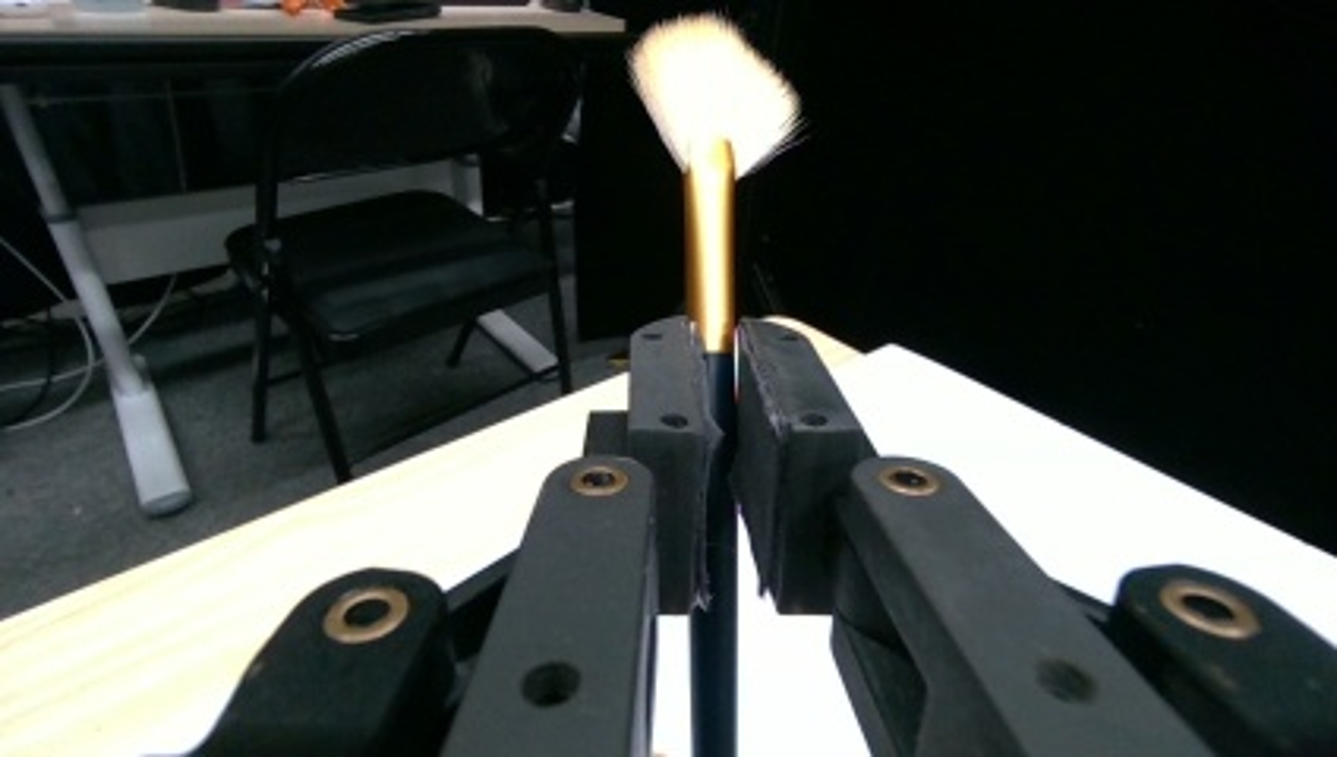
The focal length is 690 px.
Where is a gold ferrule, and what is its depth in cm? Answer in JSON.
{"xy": [707, 181], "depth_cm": 10.0}
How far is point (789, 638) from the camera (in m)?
0.279
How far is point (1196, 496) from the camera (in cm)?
37.9
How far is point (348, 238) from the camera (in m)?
1.060
